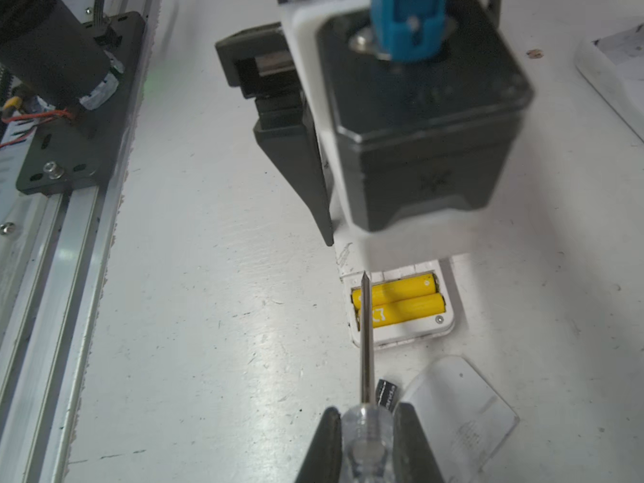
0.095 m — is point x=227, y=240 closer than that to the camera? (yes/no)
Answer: No.
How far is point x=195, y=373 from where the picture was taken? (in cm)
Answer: 18.8 cm or so.
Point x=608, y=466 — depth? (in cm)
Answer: Looks like 12.2 cm.
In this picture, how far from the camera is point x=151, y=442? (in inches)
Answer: It's about 7.0 in away.
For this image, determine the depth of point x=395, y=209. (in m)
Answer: Approximately 0.061 m.
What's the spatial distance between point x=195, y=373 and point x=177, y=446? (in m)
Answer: Approximately 0.034 m.
